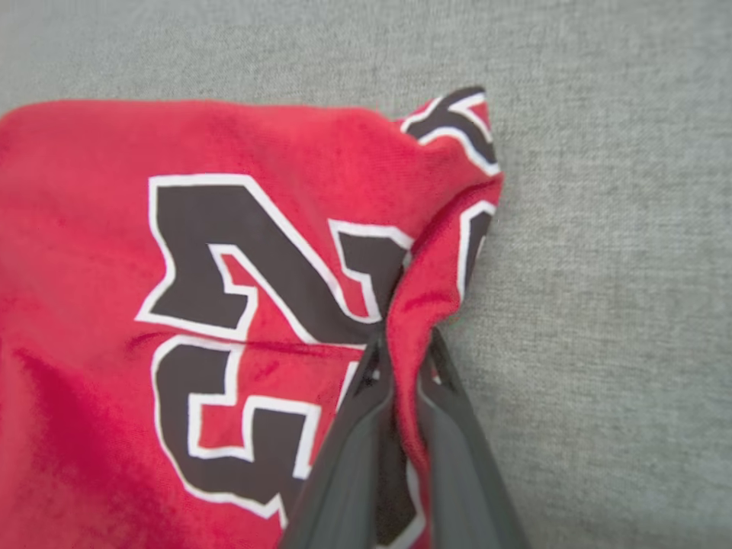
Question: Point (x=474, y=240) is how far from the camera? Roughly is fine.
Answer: I'd estimate 9cm.

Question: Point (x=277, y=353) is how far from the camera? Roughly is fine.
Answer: I'd estimate 10cm.

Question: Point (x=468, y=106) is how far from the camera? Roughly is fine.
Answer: I'd estimate 8cm.

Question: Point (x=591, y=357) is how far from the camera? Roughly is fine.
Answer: I'd estimate 8cm.

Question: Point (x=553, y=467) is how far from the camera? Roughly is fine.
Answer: I'd estimate 8cm.

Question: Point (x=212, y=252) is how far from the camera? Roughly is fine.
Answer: I'd estimate 11cm.

